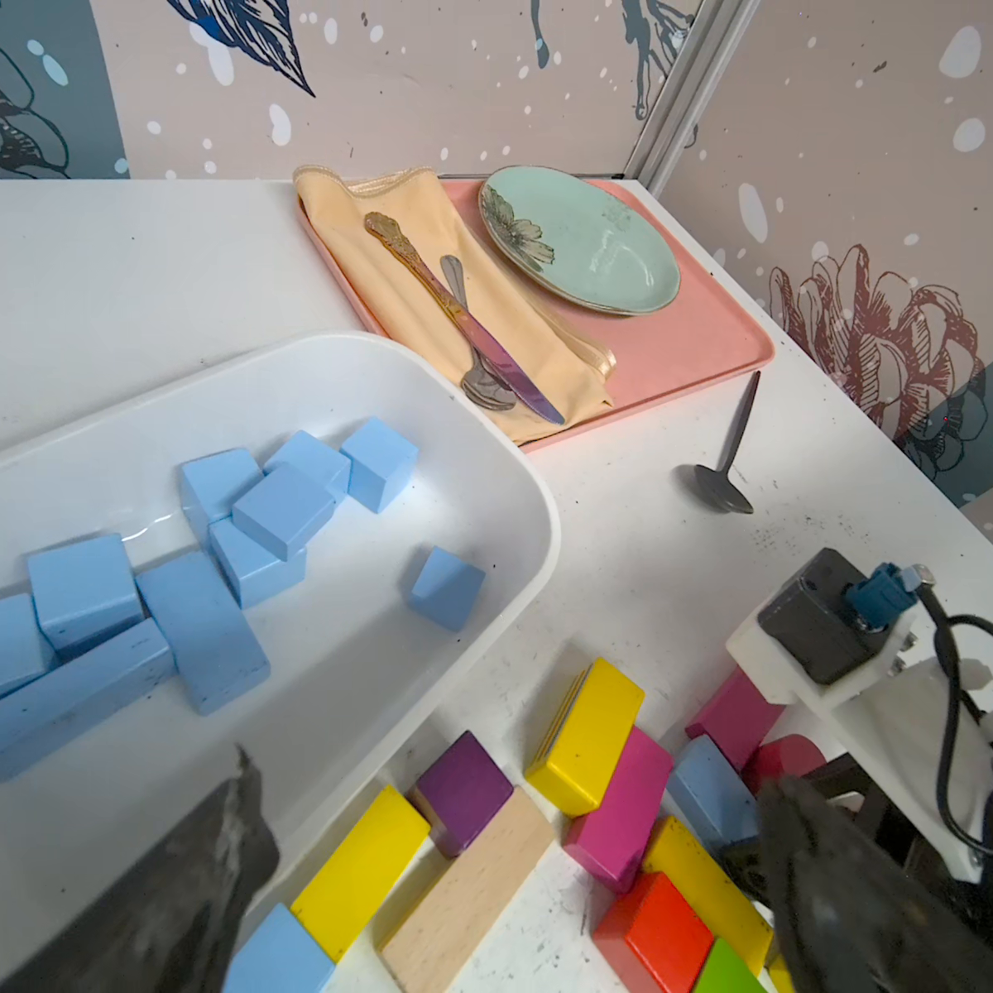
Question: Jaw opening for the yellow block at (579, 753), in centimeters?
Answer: That'd be about 3.2 centimeters.

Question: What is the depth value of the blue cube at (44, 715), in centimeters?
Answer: Roughly 18.7 centimeters from the viewpoint.

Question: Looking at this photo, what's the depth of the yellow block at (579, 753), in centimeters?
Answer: Roughly 24.2 centimeters.

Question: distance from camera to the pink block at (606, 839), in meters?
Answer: That's 0.239 meters.

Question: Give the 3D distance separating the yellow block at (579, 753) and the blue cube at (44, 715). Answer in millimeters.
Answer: 198 millimeters or so.

